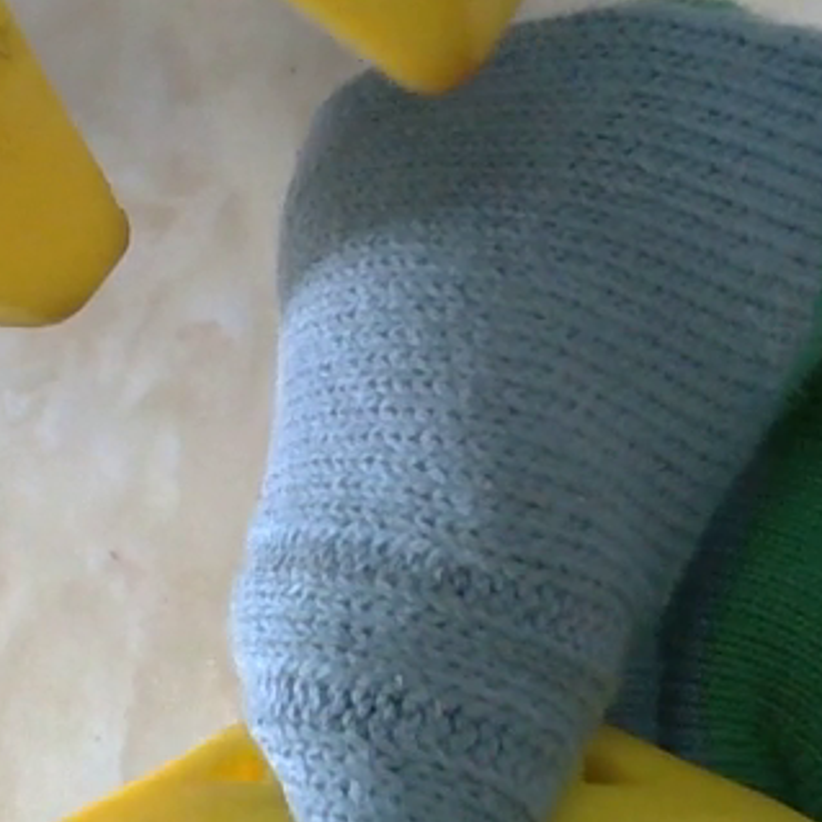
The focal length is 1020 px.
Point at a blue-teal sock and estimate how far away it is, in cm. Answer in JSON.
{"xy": [568, 274], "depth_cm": 7.2}
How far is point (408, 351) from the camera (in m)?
0.074
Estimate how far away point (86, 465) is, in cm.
15.2
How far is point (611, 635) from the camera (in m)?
0.070
